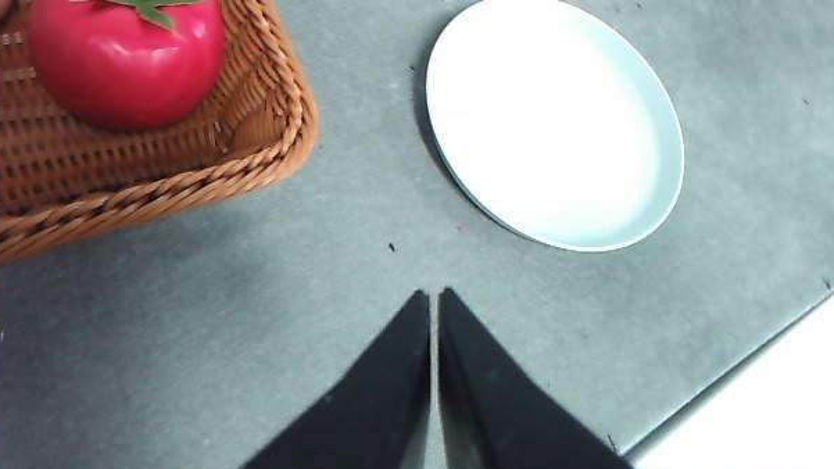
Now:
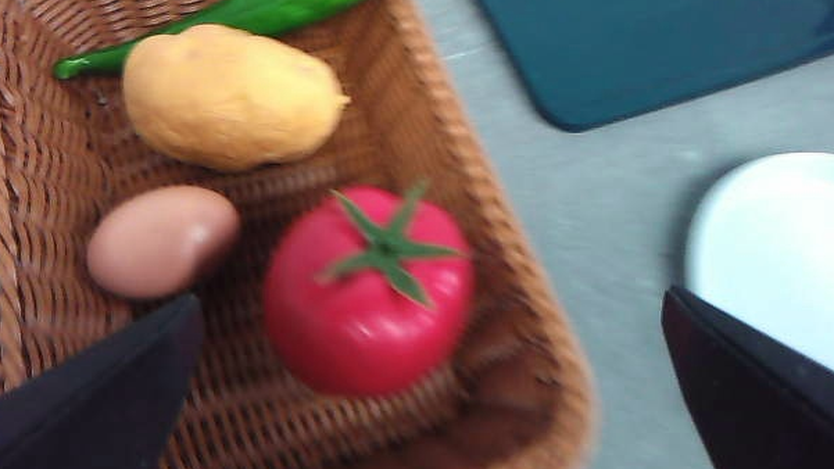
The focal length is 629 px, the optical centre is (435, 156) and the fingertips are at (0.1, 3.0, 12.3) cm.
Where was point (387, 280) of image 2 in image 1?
[139, 13]
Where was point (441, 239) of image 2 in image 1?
out of view
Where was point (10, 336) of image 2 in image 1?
out of view
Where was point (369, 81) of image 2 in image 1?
out of view
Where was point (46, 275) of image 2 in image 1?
out of view
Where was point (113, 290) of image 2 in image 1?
out of view
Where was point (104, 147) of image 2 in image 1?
out of view
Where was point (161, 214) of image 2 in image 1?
out of view
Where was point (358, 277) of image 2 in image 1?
[113, 8]
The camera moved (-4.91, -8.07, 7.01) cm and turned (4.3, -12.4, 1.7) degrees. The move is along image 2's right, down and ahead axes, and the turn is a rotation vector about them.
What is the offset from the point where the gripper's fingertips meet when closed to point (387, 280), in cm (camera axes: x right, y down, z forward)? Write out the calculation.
In image 1: (139, 13)
Lens distortion: small
Corrected for the turn = (139, 13) rotated by (-4.3, 12.4, -1.7) degrees = (292, 77)
Parallax in y = 77 - 280 = -203 px
Pixels from centre = 77 - 156 = -79 px
Depth = (focal length * move down - pixels from centre * move ahead) / parallax = (629 * (-8.07) - (-79) * 7.01) / (-203) = (-5076.03 - (-553.79)) / (-203) = -4522.24 / (-203) = 22.3 cm
Right of the camera = (x - centre x) * depth / focal length = (387 - 435) * 22.3 / 629 = -1.7 cm
Down from the camera = (y - centre y) * depth / focal length = (280 - 156) * 22.3 / 629 = 4.4 cm
From the fingertips = (right, down, depth) - fingertips = (-1.7, 4.4, 22.3) - (0.1, 3.0, 12.3) = (-1.8, 1.4, 10.0) cm
Would closing now pinch that exact spot? no
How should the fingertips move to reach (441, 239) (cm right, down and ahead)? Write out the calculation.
In image 1: out of view, so can't triangulate
Depth by eye: about 24.0 cm
Right of the camera = (x - centre x) * depth / focal length = (441 - 435) * 24.0 / 629 = 0.2 cm
Down from the camera = (y - centre y) * depth / focal length = (239 - 156) * 24.0 / 629 = 3.2 cm
From the fingertips = (right, down, depth) - fingertips = (0.2, 3.2, 24.0) - (0.1, 3.0, 12.3) = (0.1, 0.2, 11.7) cm
Would closing now pinch that exact spot? no
